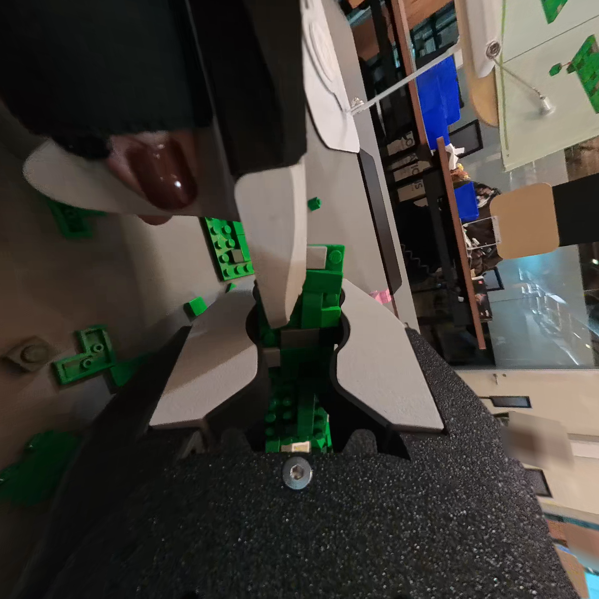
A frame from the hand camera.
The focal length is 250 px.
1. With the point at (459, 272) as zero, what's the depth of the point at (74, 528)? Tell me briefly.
Roughly -1466 mm.
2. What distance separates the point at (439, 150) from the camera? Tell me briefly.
Roughly 1349 mm from the viewpoint.
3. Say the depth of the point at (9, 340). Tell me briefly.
Around 74 mm.
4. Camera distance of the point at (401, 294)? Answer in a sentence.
Its depth is about 501 mm.
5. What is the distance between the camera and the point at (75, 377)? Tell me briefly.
Estimated at 83 mm.
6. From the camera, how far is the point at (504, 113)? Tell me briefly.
Roughly 269 mm from the viewpoint.
